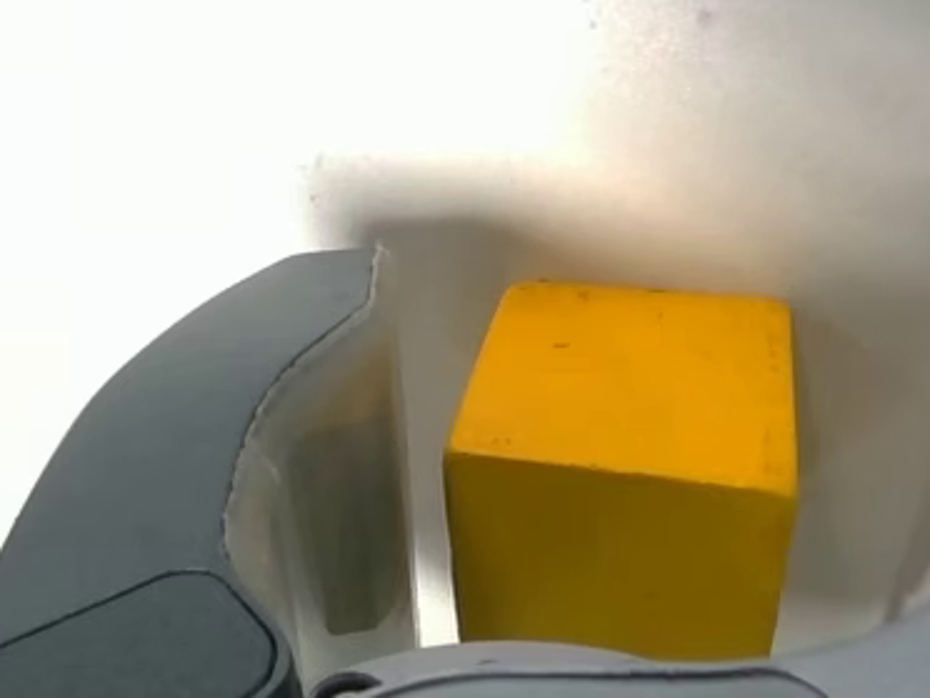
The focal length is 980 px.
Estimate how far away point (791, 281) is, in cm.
13.4
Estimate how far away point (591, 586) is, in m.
0.118
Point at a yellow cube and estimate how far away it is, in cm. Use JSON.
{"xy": [621, 454], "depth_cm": 11.1}
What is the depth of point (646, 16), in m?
0.121
